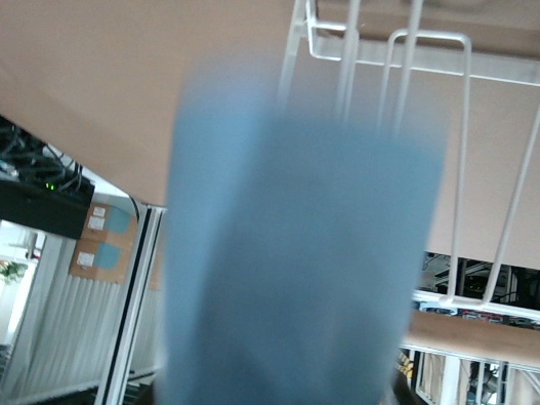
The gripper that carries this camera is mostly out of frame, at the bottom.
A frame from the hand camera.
Query: Sideways and up-down adjustment to point the claw at the cup? A rough figure will do.
Result: 0 inches to the right, 2 inches up
Query: Find the depth of the cup. A rough figure will do.
Result: 3 inches
